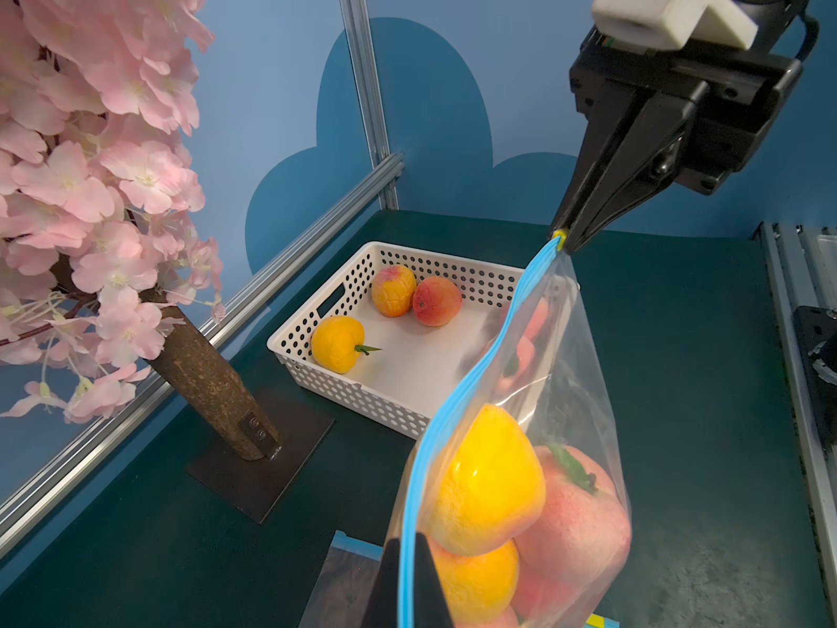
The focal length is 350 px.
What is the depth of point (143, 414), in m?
0.444
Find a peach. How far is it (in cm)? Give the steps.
Position in the image: (437, 300)
Edge pixels: (418, 318), (453, 283)
Size in the image = sqrt((453 - 418)**2 + (318 - 283)**2) = 49 px
Physical size ~ 7.0 cm
Depth = focal length * physical size / size in the image = 350 * 7.0 / 49 = 50.0 cm
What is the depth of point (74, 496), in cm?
40.9
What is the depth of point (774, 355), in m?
0.425
